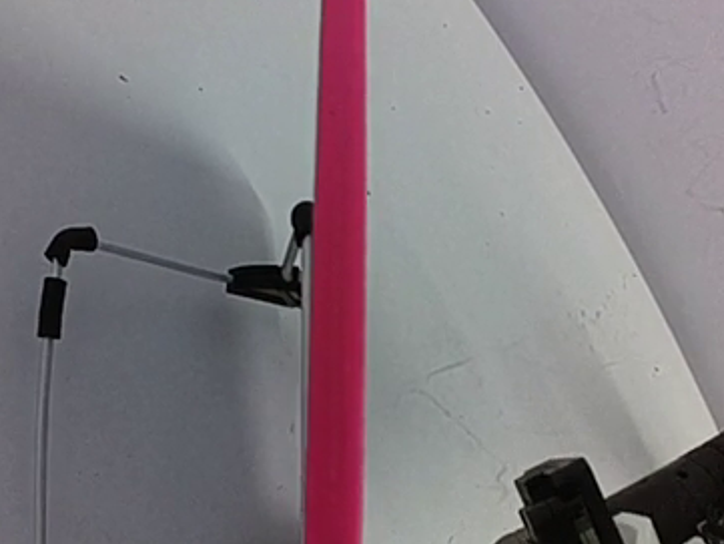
Estimate how far from the lens the surface at (390, 153) is. -> 51.2 cm.
distance from camera to the surface at (506, 324)? -> 51.9 cm from the camera.
What is the range offset of the surface at (692, 53) behind the surface at (53, 528)? -> 35.9 cm farther.
Is the distance from the camera to the surface at (714, 288) greater than the distance to the surface at (213, 352)? Yes or no? -> Yes
Estimate the true distance between the surface at (692, 53) and the surface at (213, 352). -> Approximately 56.6 cm.
the surface at (532, 97) further than 40 cm from cam
Yes or no? -> Yes
